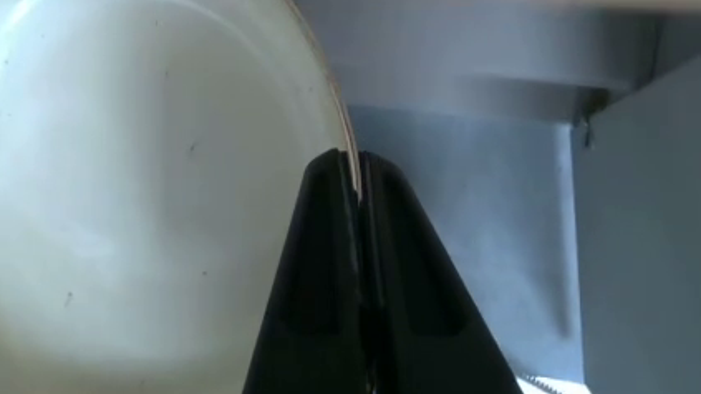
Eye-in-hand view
(1) Which is closer: the plate at (x=100, y=202), the spot at (x=531, y=50)?
Solution: Pretty sure it's the plate at (x=100, y=202).
(2) What's the as-the-crow-flies distance from the spot at (x=531, y=50) to the plate at (x=100, y=202)? (in inches)
Solution: About 19.2 in, straight-line.
(3) farther from camera: the spot at (x=698, y=292) or the spot at (x=532, y=240)?
Solution: That would be the spot at (x=532, y=240).
